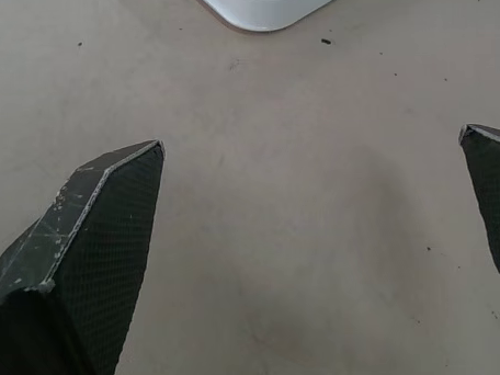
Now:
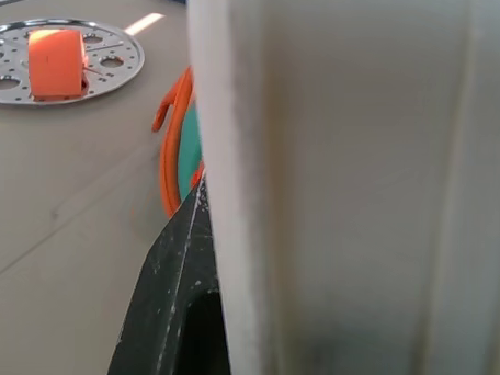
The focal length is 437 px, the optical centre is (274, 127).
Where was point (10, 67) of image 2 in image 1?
out of view
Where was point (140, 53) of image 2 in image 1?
out of view
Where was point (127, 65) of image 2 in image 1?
out of view
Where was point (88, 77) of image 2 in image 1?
out of view
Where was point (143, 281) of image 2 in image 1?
on the gripper
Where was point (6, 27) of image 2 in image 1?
out of view
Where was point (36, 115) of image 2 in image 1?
out of view
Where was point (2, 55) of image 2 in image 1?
out of view
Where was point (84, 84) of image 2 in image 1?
out of view
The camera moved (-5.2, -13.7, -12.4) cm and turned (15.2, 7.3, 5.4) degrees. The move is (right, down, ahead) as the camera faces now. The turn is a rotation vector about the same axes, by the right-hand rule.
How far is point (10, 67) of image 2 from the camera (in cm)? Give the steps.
In image 1: out of view, so can't triangulate
Depth by eye ~ 52.6 cm
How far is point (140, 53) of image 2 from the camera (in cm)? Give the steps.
In image 1: out of view, so can't triangulate
Depth by eye ~ 58.7 cm
